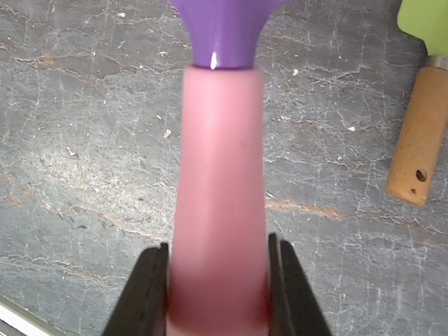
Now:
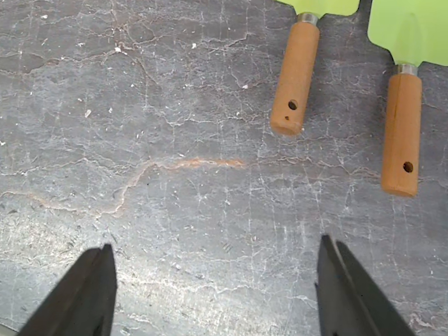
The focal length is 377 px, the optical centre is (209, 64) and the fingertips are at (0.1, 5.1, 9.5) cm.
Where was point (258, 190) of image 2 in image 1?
[354, 246]
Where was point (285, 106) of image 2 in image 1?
[411, 176]
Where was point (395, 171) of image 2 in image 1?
out of view
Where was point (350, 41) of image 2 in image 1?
out of view
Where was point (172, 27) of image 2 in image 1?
[272, 47]
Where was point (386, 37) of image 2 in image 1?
out of view
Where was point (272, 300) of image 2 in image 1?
out of view
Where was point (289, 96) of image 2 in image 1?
[417, 164]
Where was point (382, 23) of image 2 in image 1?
out of view
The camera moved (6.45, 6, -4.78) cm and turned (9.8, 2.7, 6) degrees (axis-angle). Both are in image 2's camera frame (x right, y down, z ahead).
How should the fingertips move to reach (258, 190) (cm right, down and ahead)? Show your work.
Same point in image 1: (354, 246)
Lens distortion: small
With the camera's turn undone = (354, 246) rotated by (-9.8, -2.7, -6) degrees = (371, 311)
Parallax in y = 311 - 190 = 121 px
Pixels from centre = 311 - 64 = 247 px
Depth = (focal length · move down - pixels from centre · move ahead) / parallax = (377 · 6 - 247 · (-4.78)) / 121 = (2262 - (-1180.66)) / 121 = 3442.66 / 121 = 28.5 cm
Right of the camera ≈ 3.7 cm
Down from the camera ≈ 8.8 cm
From the fingertips = (right, down, depth) - fingertips = (3.7, 8.8, 28.5) - (0.1, 5.1, 9.5) = (3.6, 3.7, 19.0) cm
Between the fingers? no
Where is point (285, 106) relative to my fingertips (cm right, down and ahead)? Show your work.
Same point in image 1: (411, 176)
Lens distortion: small
With the camera's turn undone = (411, 176) rotated by (-9.8, -2.7, -6) degrees = (415, 224)
Parallax in x = 415 - 285 = 130 px
Pixels from centre = 415 - 209 = 206 px
Depth = (focal length · move right - pixels from centre · move ahead) / parallax = (377 · 6.45 - 206 · (-4.78)) / 130 = (2431.65 - (-984.68)) / 130 = 3416.33 / 130 = 26.3 cm
Right of the camera ≈ 5.3 cm
Down from the camera ≈ 2.7 cm
From the fingertips = (right, down, depth) - fingertips = (5.3, 2.7, 26.3) - (0.1, 5.1, 9.5) = (5.2, -2.4, 16.8) cm
Between the fingers? no
